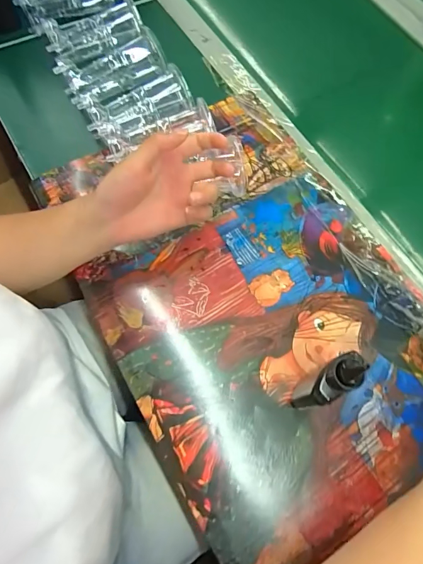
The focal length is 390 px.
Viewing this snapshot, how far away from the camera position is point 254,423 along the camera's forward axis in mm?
393

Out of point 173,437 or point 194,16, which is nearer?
point 173,437

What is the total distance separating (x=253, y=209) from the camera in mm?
473

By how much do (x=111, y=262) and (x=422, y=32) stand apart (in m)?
0.618

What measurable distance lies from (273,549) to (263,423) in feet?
0.333

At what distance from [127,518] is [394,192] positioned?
0.794 meters

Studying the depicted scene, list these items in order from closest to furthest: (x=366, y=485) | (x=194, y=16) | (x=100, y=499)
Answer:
(x=100, y=499) → (x=366, y=485) → (x=194, y=16)

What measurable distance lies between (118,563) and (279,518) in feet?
0.731

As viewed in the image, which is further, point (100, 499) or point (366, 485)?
point (366, 485)

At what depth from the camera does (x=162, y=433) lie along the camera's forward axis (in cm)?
38.7

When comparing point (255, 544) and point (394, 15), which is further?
point (394, 15)

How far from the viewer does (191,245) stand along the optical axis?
45.3cm

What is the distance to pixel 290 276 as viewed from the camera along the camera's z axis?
1.461 ft

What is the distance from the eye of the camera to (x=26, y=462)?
0.919 feet

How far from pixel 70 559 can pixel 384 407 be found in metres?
0.304

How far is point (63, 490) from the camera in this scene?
29.1 centimetres

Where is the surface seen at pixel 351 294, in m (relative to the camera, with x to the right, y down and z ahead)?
(0.163, 0.013, 0.440)

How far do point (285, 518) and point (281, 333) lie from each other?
168 millimetres

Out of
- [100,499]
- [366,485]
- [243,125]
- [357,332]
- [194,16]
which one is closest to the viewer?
[100,499]

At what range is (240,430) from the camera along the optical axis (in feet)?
1.278

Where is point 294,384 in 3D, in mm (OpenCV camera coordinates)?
(88, 104, 407)

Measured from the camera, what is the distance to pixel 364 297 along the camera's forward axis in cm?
44.0

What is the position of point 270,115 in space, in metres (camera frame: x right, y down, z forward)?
(0.085, -0.235, 0.519)
